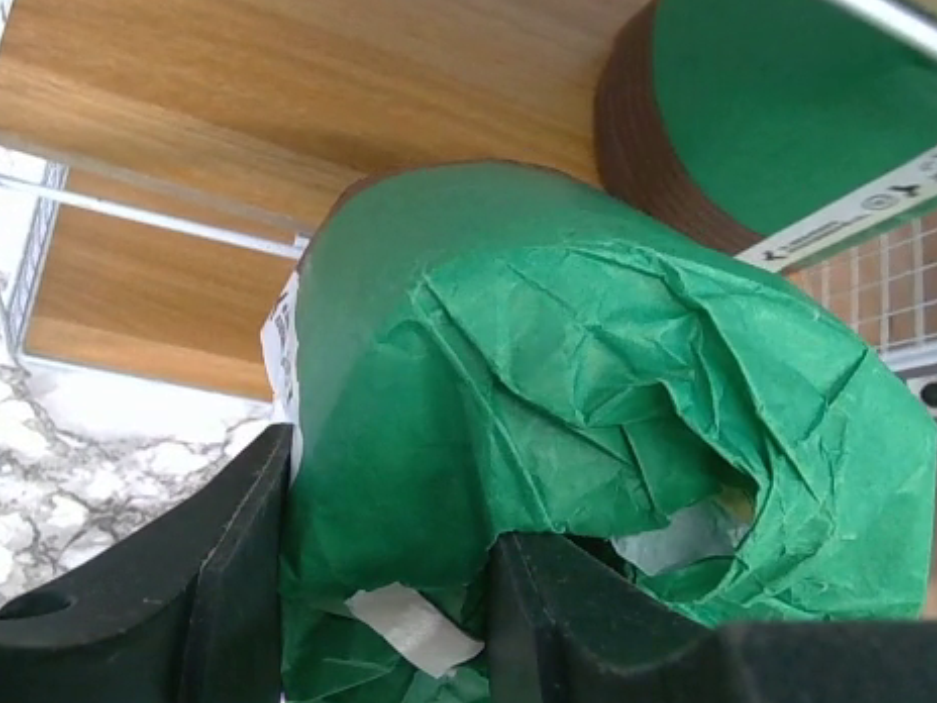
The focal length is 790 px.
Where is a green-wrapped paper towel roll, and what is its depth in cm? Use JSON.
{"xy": [499, 352], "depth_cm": 10.3}
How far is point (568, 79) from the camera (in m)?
0.287
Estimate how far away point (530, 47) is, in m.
0.283
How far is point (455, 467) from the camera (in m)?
0.109
